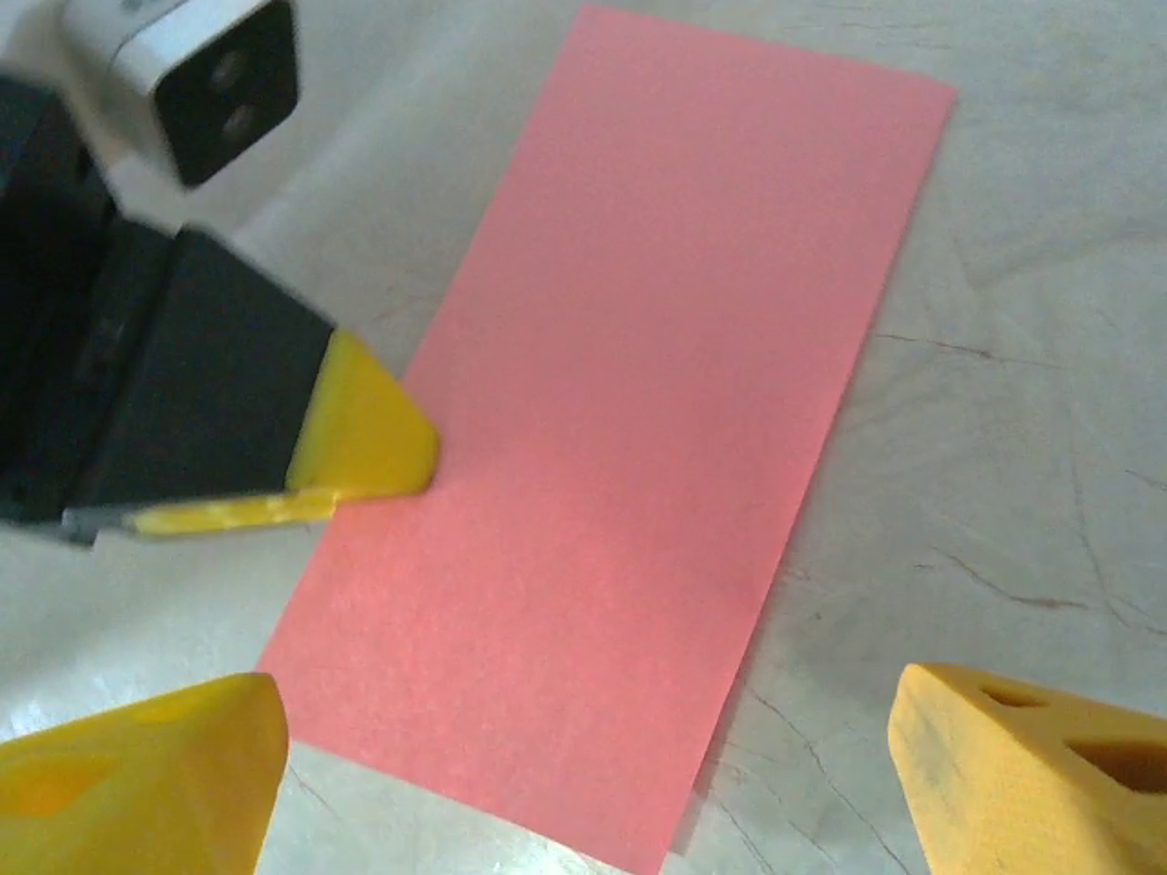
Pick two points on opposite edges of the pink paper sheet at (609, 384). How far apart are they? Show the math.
Physical size ≈ 21.7 cm
Endpoints: (449, 795), (745, 38)
Apparent size = √((745 − 449)² + (795 − 38)²) = 813 px
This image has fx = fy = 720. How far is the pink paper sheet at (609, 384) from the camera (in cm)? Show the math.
Depth = focal length × physical size / apparent size = 720 × 21.7 / 813 = 19.2 cm
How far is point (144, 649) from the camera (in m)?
0.243
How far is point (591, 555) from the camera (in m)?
0.180
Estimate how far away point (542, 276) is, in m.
0.207
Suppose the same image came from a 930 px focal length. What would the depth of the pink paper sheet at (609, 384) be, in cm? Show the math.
Depth = focal length × physical size / apparent size = 930 × 21.7 / 813 = 24.8 cm
